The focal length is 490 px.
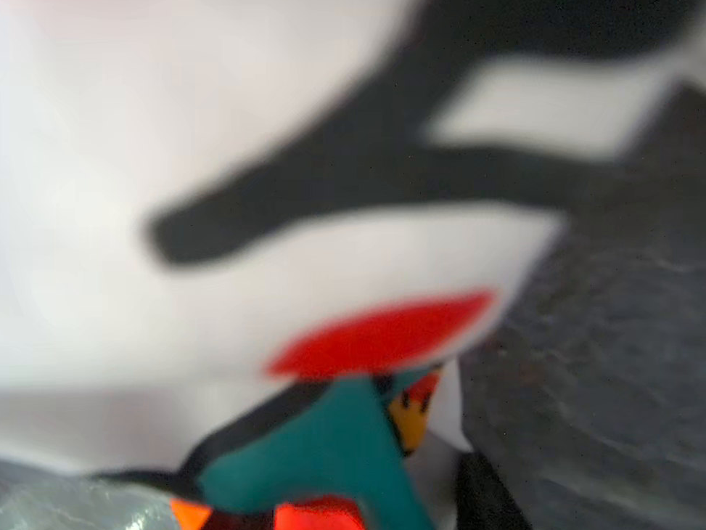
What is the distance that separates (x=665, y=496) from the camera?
0.08m

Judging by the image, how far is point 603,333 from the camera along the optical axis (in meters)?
0.07

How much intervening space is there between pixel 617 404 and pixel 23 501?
0.29 meters

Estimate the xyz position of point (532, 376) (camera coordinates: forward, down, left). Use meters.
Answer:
(0.085, 0.017, -0.031)

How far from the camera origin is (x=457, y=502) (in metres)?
0.10

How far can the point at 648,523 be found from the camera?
0.09 meters

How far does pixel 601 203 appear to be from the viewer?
0.07 m

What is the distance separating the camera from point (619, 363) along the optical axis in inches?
3.00

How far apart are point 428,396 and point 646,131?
0.06m

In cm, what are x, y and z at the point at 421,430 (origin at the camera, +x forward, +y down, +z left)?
(9.9, 2.9, -1.4)

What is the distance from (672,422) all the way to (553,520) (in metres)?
0.03

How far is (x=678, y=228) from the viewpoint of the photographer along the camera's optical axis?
0.06m

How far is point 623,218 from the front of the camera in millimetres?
67

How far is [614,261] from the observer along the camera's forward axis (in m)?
0.07

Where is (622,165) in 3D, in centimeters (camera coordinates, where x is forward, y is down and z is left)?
(6.4, -1.3, -3.6)
